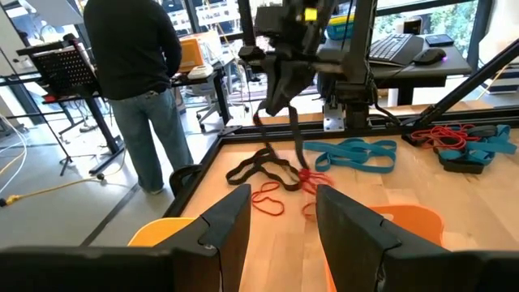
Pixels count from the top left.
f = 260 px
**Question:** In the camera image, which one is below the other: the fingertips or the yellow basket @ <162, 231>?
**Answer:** the yellow basket @ <162, 231>

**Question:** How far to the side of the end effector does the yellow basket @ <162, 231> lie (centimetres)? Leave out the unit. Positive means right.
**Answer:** -15.5

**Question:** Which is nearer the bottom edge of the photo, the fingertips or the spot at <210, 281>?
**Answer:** the spot at <210, 281>

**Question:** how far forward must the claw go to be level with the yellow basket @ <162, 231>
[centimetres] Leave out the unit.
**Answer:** 21.9

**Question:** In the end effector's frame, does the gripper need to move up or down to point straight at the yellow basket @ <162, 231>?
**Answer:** down

